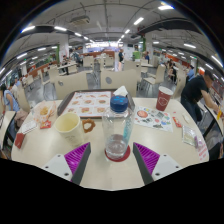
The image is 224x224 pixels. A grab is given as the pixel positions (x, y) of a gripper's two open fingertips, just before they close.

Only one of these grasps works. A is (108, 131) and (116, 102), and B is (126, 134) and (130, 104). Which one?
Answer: A

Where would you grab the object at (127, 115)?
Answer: [[99, 118], [139, 113]]

